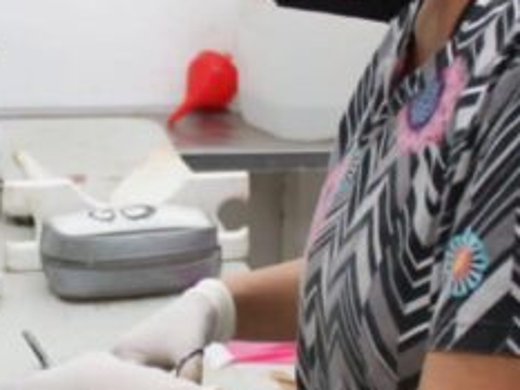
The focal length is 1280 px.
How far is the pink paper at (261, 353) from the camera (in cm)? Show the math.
Edges: (228, 352), (295, 354)
True size ≈ 7.9 cm
Size in the image = √((295 − 228)² + (354 − 352)²) = 67 px
Distance from the camera = focal length × true size ÷ size in the image = 1280 × 7.9 ÷ 67 = 150.9 cm
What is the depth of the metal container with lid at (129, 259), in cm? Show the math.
Edges: (39, 258), (221, 246)
True size ≈ 23.4 cm
Size in the image = √((221 − 39)² + (258 − 246)²) = 182 px
Distance from the camera = focal length × true size ÷ size in the image = 1280 × 23.4 ÷ 182 = 164.6 cm
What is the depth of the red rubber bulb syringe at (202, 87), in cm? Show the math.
Edges: (202, 50), (174, 125)
True size ≈ 18.6 cm
Size in the image = √((202 − 174)² + (125 − 50)²) = 80 px
Distance from the camera = focal length × true size ÷ size in the image = 1280 × 18.6 ÷ 80 = 297.6 cm
